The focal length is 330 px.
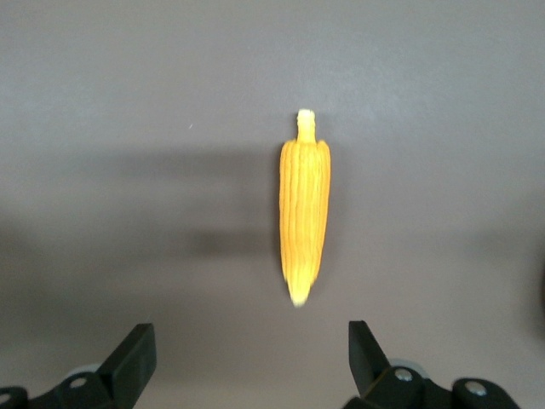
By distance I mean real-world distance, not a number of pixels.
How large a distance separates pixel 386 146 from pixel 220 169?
6.88 inches

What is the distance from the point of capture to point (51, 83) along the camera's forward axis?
1.124 ft

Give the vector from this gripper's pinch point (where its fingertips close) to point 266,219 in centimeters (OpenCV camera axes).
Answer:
(0.2, -4.5, 20.0)

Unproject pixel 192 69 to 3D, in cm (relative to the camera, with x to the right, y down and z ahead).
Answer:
(-8.3, -13.8, 33.3)

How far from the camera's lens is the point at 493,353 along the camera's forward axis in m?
0.39

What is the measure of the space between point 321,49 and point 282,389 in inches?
15.61

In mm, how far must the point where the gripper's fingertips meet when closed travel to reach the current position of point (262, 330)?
247

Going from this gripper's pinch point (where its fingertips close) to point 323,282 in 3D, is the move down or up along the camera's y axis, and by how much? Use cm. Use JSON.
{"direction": "down", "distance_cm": 2.8}

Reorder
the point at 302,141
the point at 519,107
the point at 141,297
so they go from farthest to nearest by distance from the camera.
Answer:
the point at 141,297, the point at 519,107, the point at 302,141

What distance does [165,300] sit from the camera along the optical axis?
1.284ft

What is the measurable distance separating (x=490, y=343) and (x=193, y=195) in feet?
1.27

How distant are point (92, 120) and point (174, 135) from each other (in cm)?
9.0

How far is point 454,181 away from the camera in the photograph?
34.5 cm

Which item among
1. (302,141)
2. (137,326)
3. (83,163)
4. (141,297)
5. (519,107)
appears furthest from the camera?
(141,297)

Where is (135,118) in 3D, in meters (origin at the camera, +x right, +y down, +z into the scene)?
(-0.146, -0.093, 0.346)

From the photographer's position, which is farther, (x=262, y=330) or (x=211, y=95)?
(x=262, y=330)

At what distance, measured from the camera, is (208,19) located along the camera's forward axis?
1.055ft

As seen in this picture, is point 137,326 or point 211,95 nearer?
point 137,326

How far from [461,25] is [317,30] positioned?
0.14 m

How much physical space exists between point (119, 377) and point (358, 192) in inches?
11.31

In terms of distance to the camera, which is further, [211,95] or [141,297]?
[141,297]

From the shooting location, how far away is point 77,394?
0.317ft

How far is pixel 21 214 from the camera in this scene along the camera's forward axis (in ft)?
1.24

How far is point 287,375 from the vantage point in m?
0.41

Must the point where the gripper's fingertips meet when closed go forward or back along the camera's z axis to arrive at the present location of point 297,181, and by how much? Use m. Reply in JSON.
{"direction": "forward", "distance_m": 0.140}

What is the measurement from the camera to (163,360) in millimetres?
410

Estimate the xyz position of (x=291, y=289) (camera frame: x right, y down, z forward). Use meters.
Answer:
(0.018, 0.088, 0.348)
